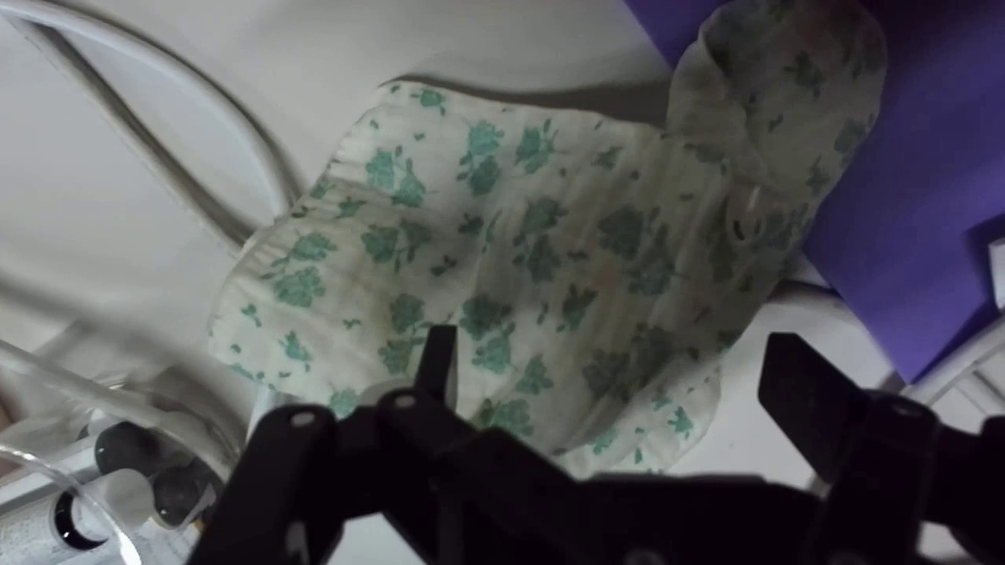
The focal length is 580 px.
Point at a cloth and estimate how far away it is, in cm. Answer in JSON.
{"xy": [534, 252], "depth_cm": 17.2}
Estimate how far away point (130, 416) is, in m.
0.224
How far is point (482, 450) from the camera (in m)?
0.093
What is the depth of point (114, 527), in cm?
19.6
